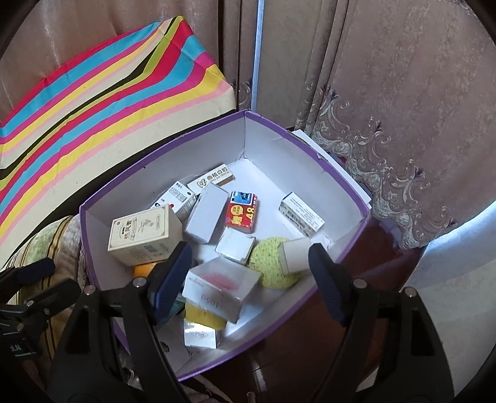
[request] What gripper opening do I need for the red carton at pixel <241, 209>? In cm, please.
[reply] Around 4.2 cm
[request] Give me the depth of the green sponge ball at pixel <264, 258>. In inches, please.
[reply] Around 10.3 in
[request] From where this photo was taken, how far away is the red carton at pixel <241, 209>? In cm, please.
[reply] Around 28.5 cm
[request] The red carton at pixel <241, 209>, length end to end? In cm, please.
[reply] Around 6.0 cm
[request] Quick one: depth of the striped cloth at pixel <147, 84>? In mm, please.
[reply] Around 361 mm
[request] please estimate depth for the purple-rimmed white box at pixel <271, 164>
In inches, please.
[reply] Around 12.8 in
